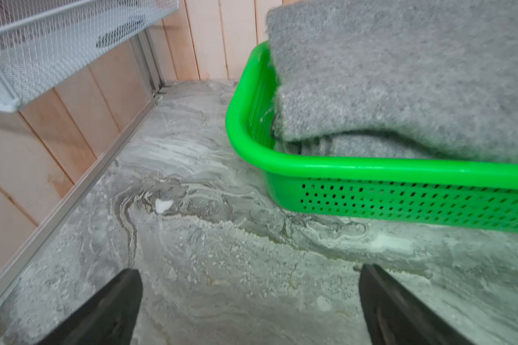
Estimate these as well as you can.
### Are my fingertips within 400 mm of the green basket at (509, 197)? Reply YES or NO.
YES

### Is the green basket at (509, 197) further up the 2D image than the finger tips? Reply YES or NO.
YES

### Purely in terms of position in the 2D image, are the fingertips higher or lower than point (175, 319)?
higher

